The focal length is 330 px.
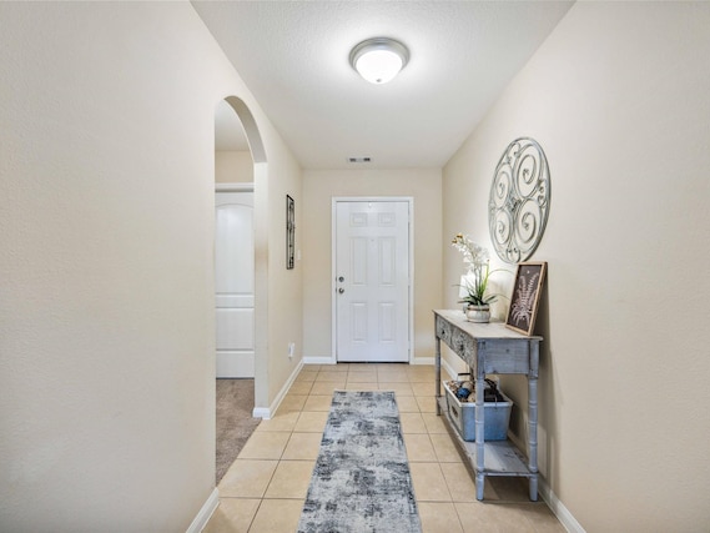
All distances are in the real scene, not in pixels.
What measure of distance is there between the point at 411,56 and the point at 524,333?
1600mm

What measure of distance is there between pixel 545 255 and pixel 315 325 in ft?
9.33

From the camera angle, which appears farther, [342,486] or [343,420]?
[343,420]

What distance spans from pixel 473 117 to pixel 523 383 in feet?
6.42

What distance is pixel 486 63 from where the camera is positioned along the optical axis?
6.04ft

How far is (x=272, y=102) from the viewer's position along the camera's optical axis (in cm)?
233

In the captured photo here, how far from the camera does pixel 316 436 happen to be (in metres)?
2.30

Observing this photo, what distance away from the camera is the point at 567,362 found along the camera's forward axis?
1.47 m

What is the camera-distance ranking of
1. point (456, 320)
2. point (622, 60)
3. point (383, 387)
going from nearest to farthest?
1. point (622, 60)
2. point (456, 320)
3. point (383, 387)

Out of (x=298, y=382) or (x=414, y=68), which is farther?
(x=298, y=382)

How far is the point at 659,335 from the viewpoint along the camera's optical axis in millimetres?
1006

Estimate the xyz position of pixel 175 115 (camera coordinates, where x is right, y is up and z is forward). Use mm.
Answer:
(-723, 608, 1324)

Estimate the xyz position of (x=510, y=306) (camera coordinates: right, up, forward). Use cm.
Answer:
(90, -23, 188)

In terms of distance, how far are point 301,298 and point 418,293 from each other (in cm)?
141

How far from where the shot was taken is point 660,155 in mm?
1003

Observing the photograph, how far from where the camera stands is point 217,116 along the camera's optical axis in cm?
260

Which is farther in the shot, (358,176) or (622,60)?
(358,176)

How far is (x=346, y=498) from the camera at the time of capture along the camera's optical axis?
1.69 meters

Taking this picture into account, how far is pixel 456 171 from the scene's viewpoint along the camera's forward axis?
334 centimetres

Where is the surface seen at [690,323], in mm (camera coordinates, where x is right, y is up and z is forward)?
(943, -161, 908)

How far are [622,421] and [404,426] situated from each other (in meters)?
1.54

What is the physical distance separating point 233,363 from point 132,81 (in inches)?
116

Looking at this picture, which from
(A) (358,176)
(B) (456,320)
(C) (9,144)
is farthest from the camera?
(A) (358,176)
